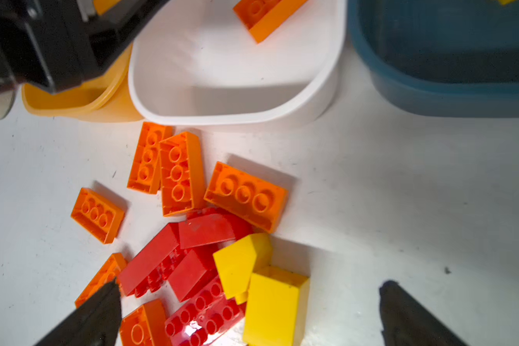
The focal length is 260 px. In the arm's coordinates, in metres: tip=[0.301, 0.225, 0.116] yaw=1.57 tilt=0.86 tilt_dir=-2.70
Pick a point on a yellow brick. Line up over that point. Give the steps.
Yellow brick: at (276, 311)
Where the gripper would land: (314, 261)
Offset right in the image ≈ -0.017 m
Offset up in the image ≈ -0.023 m
Image right, in the arm's axes = (cos(yaw), sin(yaw)) = (cos(1.57), sin(1.57)) = (0.001, 1.000)
Image up, in the arm's axes = (-sin(yaw), cos(yaw)) = (-1.000, 0.001)
Move = offset right × image right + offset up × image up = -0.017 × (0.001, 1.000) + (-0.023) × (-1.000, 0.001) = (0.023, -0.017) m
Goal = tip + move = (0.301, 0.225) + (0.023, -0.017) = (0.324, 0.208) m
Length of the move = √(0.023² + (-0.017)²) = 0.029 m
Lined up to begin with (within 0.02 m)? 0.029 ≥ 0.02, so no
